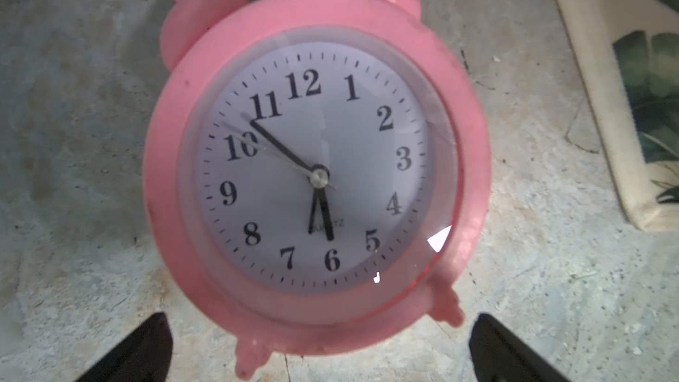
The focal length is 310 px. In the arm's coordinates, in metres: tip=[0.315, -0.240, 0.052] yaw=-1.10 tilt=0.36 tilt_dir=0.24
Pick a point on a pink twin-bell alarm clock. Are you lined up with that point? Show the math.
Pink twin-bell alarm clock: at (315, 161)
Going straight down, the gripper lands at: (318, 304)
Offset right in the picture ≈ 0.000 m
Offset up in the picture ≈ 0.044 m
Picture right, in the arm's axes = (cos(yaw), sin(yaw)) = (cos(-1.10), sin(-1.10)) = (0.454, -0.891)
Picture up, in the arm's axes = (-sin(yaw), cos(yaw)) = (0.891, 0.454)
Move = offset right × picture right + offset up × picture up = 0.000 × (0.454, -0.891) + 0.044 × (0.891, 0.454) = (0.039, 0.020) m
New position = tip + move = (0.315, -0.240) + (0.039, 0.020) = (0.354, -0.220) m
Distance to move = √(0.039² + 0.020²) = 0.044 m
Lined up (within 0.02 m)? 0.044 ≥ 0.02, so no
